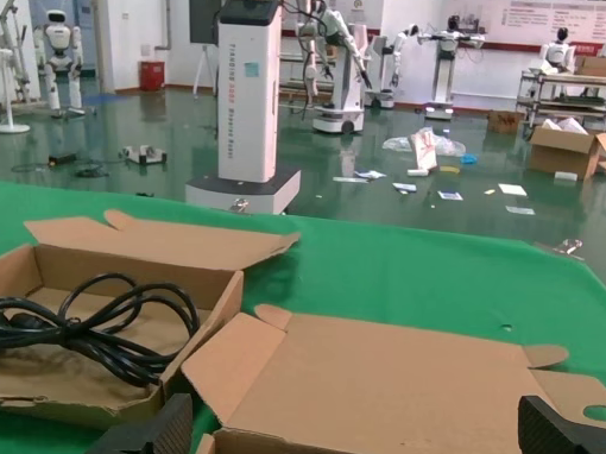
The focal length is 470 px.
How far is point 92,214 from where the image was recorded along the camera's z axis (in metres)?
0.770

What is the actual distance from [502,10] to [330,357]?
7078 mm

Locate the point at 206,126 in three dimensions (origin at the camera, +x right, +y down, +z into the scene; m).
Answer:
(-1.184, -1.232, 5.717)

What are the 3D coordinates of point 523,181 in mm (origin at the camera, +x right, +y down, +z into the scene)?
(1986, -412, 4102)

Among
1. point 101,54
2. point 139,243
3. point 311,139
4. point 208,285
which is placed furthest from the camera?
point 101,54

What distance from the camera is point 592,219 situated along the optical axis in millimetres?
3249

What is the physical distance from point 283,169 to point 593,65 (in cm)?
469.4

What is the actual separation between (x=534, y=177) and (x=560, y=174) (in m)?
0.313

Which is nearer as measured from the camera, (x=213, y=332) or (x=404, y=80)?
(x=213, y=332)

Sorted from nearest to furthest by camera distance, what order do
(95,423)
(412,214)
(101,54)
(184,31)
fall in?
1. (95,423)
2. (412,214)
3. (101,54)
4. (184,31)

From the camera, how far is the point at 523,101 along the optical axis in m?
5.930

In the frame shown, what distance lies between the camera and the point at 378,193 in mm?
3569

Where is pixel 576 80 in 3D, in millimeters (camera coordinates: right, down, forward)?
(3282, -1758, 5369)

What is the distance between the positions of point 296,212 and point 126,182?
1.455m

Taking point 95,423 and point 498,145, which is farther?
point 498,145

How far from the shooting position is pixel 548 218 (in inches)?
127.34

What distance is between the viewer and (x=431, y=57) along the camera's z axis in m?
6.500

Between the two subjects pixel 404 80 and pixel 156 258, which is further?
pixel 404 80

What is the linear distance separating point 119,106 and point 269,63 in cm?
477.2

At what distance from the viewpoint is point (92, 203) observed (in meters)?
0.812

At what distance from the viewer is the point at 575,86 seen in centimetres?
563.4

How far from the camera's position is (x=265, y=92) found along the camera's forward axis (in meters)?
2.527

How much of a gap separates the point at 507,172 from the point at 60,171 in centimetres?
397.7
